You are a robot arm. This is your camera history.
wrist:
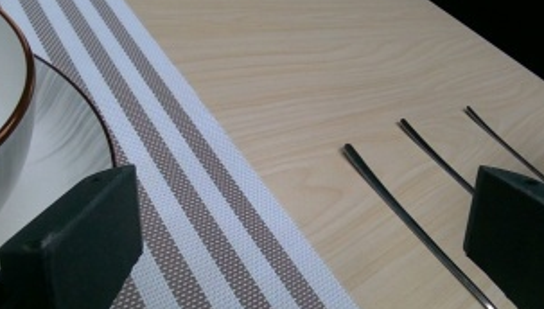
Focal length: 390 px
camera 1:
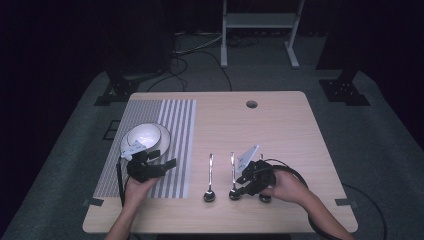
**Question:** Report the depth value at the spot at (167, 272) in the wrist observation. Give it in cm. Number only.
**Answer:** 15.9

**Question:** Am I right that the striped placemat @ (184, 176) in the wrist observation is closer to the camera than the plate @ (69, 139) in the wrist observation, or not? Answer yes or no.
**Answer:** no

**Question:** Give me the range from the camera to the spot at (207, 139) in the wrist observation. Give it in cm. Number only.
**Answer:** 22.2

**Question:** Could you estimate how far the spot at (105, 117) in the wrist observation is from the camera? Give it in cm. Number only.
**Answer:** 20.7

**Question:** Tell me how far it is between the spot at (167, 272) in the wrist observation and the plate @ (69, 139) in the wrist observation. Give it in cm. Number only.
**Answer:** 6.9

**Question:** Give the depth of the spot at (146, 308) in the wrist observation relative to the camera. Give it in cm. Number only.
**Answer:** 14.6

